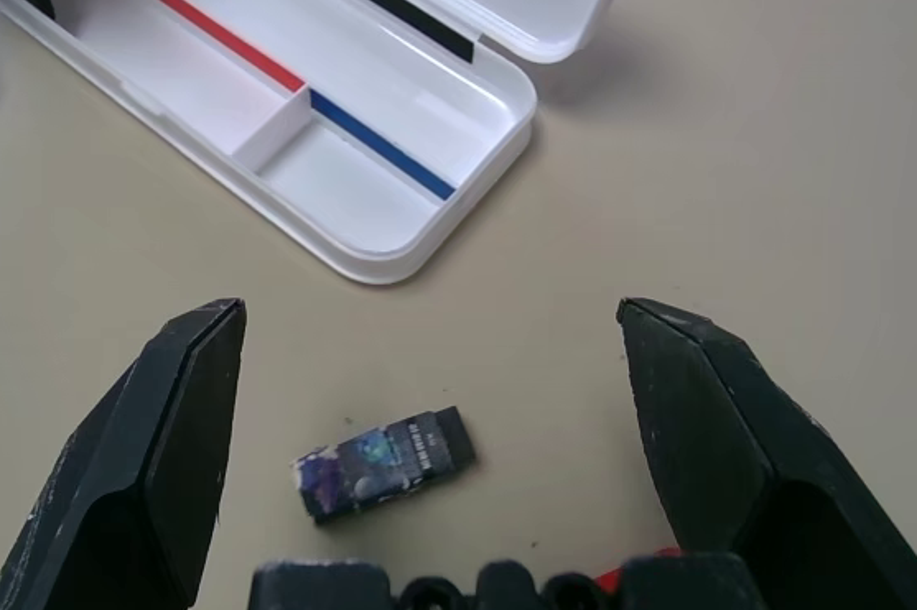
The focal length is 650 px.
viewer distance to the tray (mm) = 200
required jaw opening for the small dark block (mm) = 17
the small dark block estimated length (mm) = 44
